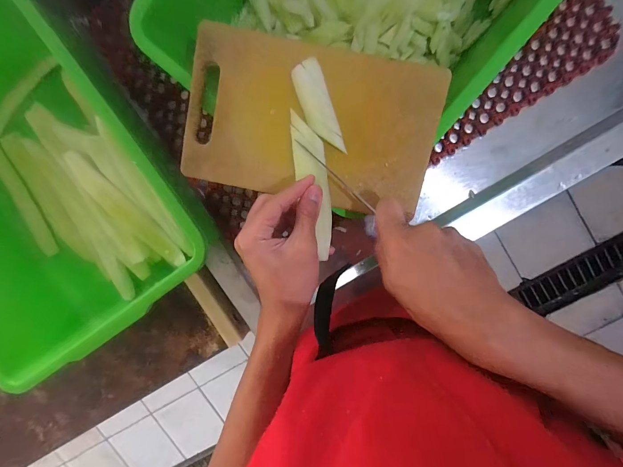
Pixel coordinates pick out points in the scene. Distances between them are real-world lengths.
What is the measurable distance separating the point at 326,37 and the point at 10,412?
771 mm

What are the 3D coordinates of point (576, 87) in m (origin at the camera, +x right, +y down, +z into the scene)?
(0.343, -0.189, 0.399)

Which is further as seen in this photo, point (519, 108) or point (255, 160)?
point (519, 108)

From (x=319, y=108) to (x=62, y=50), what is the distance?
256mm

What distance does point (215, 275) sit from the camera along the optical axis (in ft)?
1.55

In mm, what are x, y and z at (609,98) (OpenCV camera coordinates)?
(390, -177, 404)

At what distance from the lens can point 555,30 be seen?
39.4 centimetres

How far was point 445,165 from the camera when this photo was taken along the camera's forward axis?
0.44 m

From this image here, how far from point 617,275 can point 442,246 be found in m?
1.57

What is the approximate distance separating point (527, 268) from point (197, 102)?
1.44 meters

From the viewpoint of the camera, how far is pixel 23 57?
0.43 metres

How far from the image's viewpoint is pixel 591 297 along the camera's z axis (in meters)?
1.33

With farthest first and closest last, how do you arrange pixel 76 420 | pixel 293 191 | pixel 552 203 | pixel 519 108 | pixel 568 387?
pixel 552 203, pixel 76 420, pixel 519 108, pixel 293 191, pixel 568 387

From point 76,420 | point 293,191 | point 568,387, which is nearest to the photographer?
point 568,387

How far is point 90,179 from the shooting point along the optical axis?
0.39m

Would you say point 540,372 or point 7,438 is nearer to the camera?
point 540,372

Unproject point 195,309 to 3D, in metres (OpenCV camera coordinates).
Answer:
(-0.178, 0.117, 0.473)

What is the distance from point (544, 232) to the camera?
1.24 metres

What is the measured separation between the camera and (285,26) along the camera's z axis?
36.9cm

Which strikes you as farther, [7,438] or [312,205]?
[7,438]

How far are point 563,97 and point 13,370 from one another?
77.9 centimetres

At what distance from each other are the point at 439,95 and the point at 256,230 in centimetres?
21.3

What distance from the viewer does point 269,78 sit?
0.30 m
